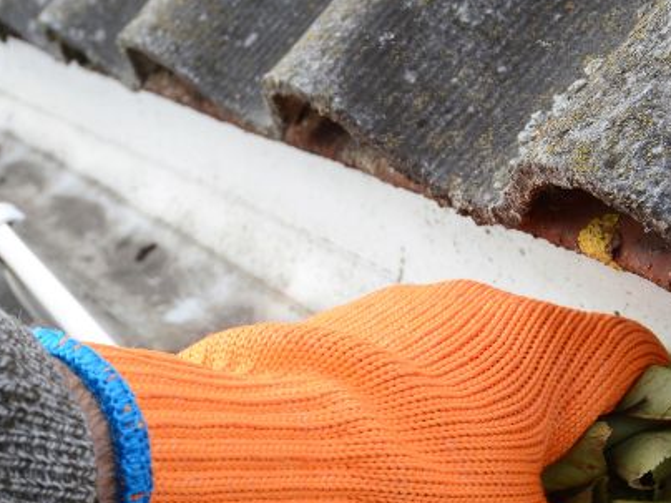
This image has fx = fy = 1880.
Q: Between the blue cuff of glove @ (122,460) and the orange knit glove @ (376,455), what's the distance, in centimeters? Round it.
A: About 9 centimeters, straight-line.
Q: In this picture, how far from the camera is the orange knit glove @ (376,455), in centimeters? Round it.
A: 62 centimeters, roughly.
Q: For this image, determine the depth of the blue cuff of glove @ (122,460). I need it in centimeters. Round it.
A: I'd estimate 58 centimeters.
